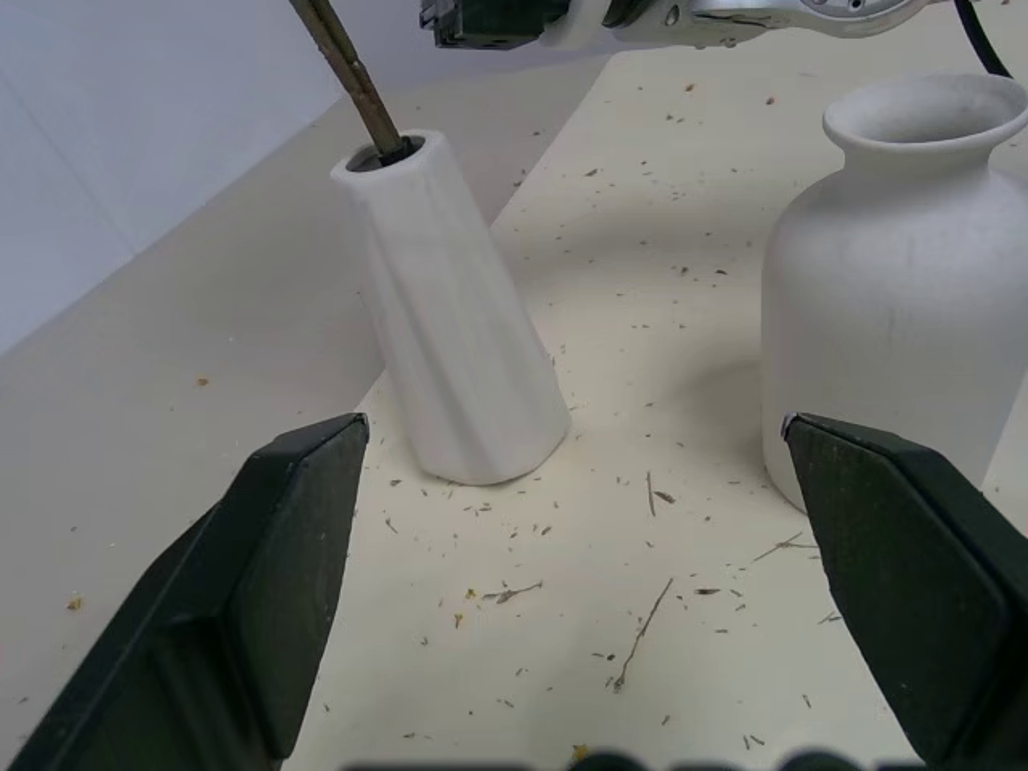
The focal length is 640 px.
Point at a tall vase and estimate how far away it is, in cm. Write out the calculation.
Position in the image: (484, 410)
Opposite edges: (398, 162), (507, 480)
Apparent span = √((507 - 398)² + (480 - 162)²) = 336 px
Physical span ≈ 12.1 cm
Depth = focal length · physical span / apparent span = 640 · 12.1 / 336 = 23.0 cm
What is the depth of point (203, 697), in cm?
6.0
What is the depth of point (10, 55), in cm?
47.7
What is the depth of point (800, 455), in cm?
10.1
